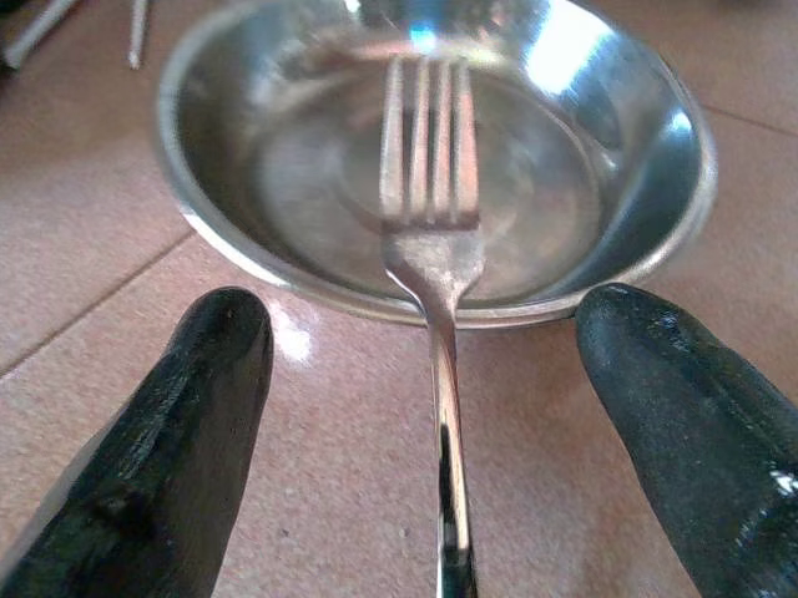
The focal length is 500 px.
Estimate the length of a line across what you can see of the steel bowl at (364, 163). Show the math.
True size: about 15.5 cm
Opposite edges: (165, 163), (715, 163)
Size in the image = 715 - 165 = 550 px
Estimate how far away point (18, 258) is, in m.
0.159
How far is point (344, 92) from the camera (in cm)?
19.2
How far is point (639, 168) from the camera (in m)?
0.167
